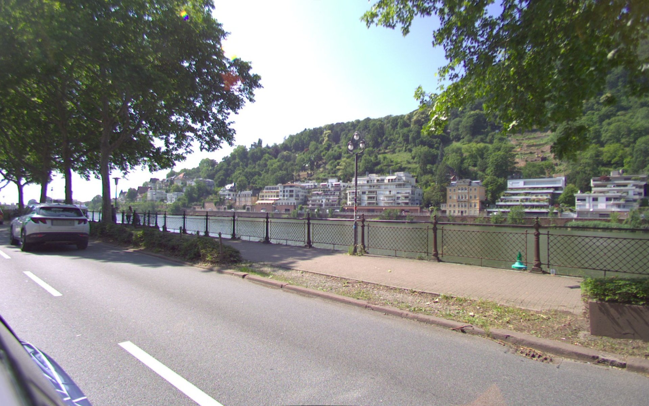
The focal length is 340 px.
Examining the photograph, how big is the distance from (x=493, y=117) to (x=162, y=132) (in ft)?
97.6

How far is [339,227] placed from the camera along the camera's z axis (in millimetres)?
12003

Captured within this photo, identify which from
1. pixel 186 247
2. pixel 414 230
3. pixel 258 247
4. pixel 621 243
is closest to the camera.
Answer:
pixel 621 243

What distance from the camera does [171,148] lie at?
1120 inches

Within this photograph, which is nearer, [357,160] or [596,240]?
[596,240]

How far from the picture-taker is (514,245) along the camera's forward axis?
829 centimetres

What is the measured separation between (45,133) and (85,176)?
1690cm

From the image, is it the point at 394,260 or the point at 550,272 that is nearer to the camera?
the point at 550,272

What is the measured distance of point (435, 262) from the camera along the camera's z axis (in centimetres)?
938

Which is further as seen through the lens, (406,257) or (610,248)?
(406,257)

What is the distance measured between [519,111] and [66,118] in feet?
114

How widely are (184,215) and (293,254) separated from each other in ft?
35.9

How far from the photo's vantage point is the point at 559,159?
700 centimetres

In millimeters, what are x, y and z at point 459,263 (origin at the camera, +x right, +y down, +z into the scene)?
(3833, 1625, 9220)

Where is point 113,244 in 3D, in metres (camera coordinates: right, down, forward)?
(-8.95, 1.81, 14.65)

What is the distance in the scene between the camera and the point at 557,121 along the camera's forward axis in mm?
7951

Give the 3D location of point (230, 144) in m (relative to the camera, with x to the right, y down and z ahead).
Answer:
(-6.64, -4.15, 25.27)

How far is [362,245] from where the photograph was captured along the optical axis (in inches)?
440

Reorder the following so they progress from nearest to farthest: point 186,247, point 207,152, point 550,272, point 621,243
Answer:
point 621,243 < point 550,272 < point 186,247 < point 207,152

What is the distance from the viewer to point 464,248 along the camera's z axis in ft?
30.4

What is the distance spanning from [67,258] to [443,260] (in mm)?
11132

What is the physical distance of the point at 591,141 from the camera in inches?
286

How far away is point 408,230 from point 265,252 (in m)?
4.88
